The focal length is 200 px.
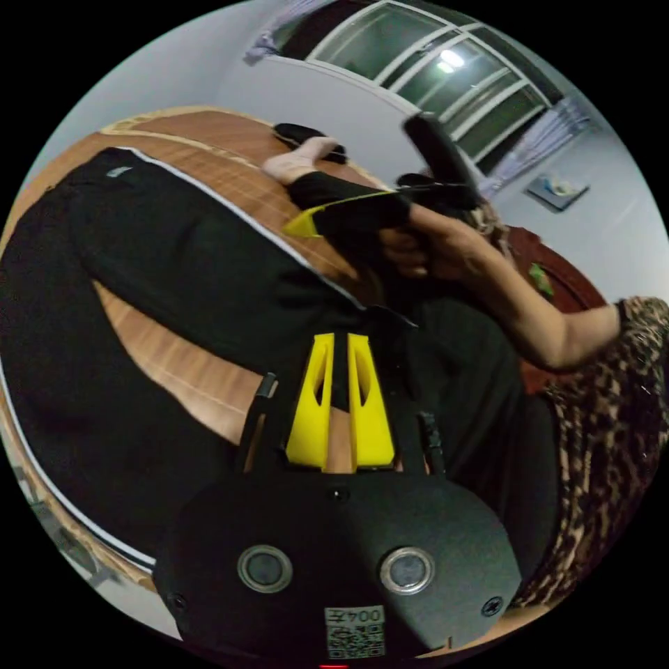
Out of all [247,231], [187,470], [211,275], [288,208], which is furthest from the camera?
[288,208]

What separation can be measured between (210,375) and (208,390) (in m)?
0.020

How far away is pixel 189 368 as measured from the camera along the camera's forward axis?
0.202 meters

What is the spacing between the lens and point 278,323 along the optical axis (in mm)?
278

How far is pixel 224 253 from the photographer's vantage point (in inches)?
10.58

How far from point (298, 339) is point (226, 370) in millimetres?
112

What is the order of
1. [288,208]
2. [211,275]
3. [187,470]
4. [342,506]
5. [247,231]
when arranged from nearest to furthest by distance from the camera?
[342,506] → [187,470] → [211,275] → [247,231] → [288,208]

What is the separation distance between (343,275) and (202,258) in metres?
0.279

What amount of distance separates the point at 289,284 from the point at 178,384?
22.4cm

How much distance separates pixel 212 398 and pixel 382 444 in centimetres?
21.9

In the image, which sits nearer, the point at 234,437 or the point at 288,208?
the point at 234,437

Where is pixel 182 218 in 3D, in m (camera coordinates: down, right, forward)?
(-0.216, -0.275, 0.244)

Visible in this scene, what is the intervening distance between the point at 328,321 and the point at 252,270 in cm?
15.1

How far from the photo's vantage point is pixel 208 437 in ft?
0.599

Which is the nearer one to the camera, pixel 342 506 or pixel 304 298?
pixel 342 506

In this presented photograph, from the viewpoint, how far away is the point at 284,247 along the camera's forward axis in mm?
344

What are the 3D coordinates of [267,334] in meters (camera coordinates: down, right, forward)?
(-0.009, -0.096, 0.263)

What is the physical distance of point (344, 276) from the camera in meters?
0.417

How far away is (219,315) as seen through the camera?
0.233 m

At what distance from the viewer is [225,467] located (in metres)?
0.178

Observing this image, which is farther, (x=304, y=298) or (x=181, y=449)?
(x=304, y=298)

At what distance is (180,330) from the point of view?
202 millimetres

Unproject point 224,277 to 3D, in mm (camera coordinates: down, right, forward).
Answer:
(-93, -168, 255)
